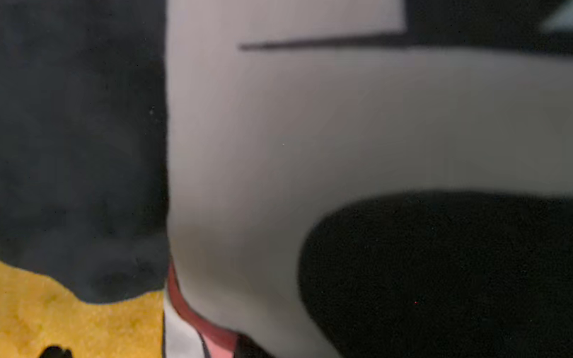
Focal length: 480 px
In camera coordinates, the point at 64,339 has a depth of fourteen centimetres.
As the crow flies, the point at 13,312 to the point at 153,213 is six centimetres.
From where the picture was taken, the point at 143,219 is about twelve centimetres away.
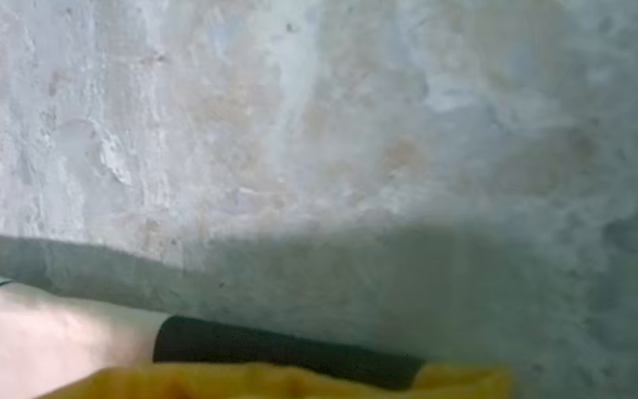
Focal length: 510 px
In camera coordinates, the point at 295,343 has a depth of nine centimetres.
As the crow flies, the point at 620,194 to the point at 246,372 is six centimetres.
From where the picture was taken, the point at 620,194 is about eight centimetres away.
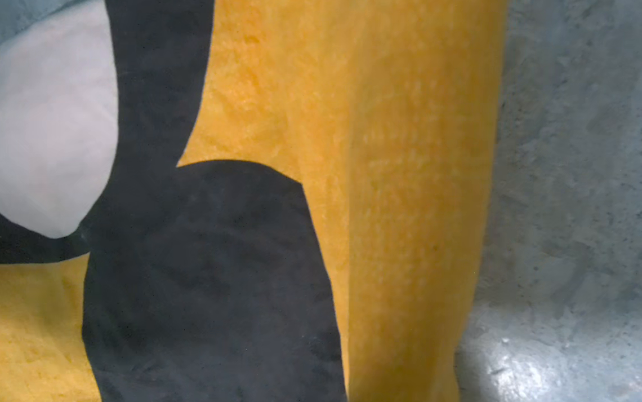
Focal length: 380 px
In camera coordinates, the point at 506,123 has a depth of twelve centimetres.
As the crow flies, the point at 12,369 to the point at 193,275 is fifteen centimetres.
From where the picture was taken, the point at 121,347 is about nineteen centimetres away.
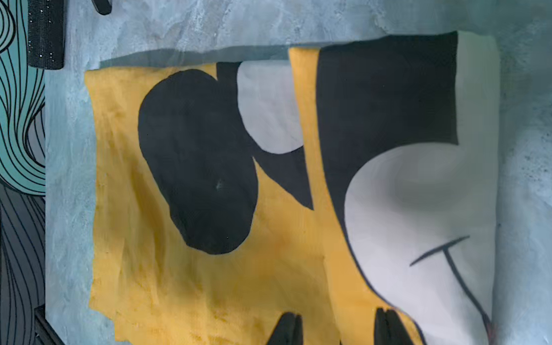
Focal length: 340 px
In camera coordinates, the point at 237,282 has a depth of twenty-six centimetres.
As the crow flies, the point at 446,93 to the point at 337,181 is five centimetres.
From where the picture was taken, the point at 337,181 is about fourteen centimetres away.
